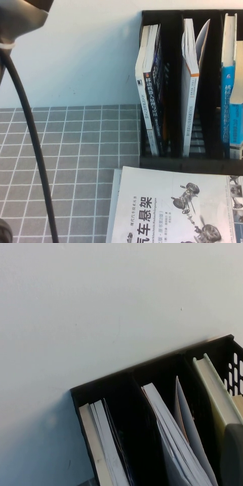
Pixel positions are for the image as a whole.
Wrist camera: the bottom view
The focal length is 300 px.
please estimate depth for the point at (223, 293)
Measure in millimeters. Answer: 402 mm
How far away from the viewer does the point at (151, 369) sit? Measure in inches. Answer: 16.3 in
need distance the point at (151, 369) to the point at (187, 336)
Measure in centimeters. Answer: 6.9 cm
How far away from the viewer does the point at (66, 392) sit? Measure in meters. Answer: 0.388 m
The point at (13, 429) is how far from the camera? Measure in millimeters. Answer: 386 mm
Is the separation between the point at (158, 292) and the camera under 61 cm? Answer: yep
